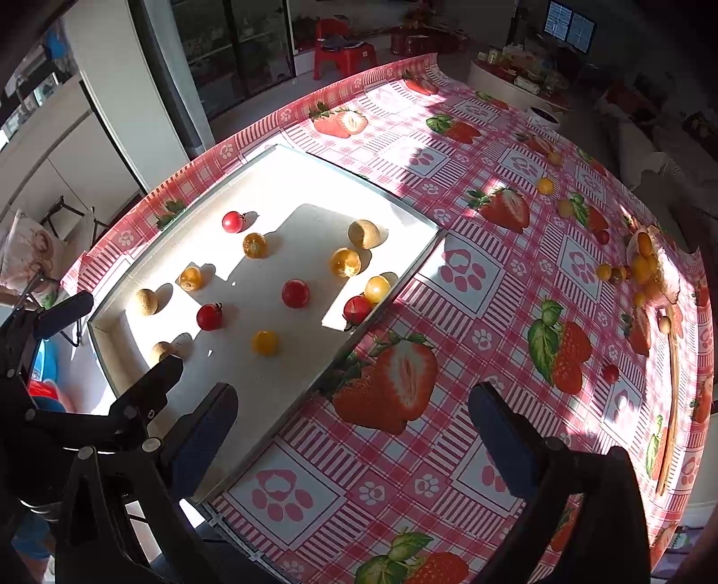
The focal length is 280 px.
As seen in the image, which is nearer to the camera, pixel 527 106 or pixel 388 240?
pixel 388 240

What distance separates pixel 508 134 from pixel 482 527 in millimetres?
538

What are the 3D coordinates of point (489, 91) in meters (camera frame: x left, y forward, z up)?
(-0.823, 1.114, 1.285)

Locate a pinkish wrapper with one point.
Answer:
[664, 269]

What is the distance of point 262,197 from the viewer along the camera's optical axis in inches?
10.69

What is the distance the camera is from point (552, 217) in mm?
273

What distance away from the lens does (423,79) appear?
41.3cm

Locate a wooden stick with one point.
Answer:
(674, 395)

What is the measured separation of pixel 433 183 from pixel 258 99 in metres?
1.86

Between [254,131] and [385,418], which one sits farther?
[254,131]

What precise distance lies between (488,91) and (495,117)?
1.32m

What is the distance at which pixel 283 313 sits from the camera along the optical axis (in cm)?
21.9

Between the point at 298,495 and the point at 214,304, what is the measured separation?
0.17 meters

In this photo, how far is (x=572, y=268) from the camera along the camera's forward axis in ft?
0.79

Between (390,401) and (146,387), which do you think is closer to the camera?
(146,387)

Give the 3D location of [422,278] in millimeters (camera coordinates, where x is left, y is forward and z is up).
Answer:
(-62, 235, 25)

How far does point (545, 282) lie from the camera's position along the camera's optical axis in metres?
0.23

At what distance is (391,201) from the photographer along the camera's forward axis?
23.2 cm

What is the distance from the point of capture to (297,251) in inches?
9.54
